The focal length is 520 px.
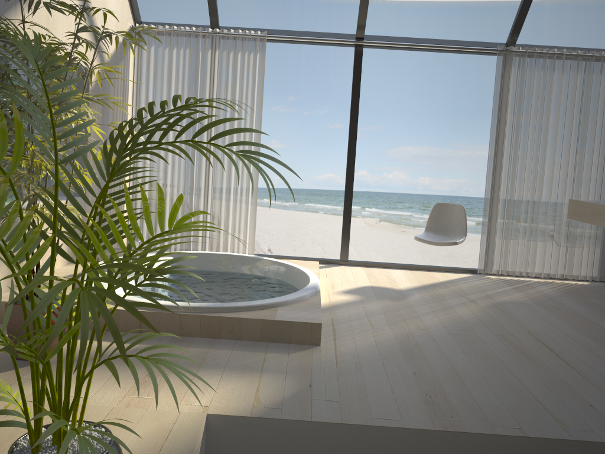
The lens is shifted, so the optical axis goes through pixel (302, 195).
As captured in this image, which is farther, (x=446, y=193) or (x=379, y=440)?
(x=446, y=193)

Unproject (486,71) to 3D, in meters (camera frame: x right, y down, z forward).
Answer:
(5.06, -3.40, 14.38)

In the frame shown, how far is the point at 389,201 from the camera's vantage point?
1512 cm

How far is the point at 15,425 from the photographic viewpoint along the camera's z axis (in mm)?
1258

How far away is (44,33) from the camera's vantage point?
3249 mm

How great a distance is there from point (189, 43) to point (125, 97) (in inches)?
30.1

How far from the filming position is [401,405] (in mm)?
2175

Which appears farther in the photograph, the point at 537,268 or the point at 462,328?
the point at 537,268

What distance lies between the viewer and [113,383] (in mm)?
2208

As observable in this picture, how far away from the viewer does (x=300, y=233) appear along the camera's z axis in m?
15.3

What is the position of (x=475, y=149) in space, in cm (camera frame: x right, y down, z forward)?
(481, -127, 1457)

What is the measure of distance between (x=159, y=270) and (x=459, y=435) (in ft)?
4.31

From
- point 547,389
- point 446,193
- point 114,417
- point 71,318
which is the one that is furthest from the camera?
point 446,193

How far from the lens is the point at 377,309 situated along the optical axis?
3557 millimetres

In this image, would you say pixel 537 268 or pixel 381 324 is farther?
pixel 537 268

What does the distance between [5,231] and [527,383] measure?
2.32 metres

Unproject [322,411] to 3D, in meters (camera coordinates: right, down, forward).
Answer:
(0.08, 0.86, 2.08)

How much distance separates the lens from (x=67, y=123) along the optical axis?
4.47 feet

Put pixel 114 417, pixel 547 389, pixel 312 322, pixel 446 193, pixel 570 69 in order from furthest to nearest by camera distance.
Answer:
pixel 446 193 > pixel 570 69 > pixel 312 322 > pixel 547 389 > pixel 114 417

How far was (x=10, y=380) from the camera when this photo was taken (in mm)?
2174

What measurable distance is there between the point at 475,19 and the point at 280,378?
14133mm

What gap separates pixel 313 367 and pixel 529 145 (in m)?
3.29

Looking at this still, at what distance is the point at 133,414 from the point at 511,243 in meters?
3.88
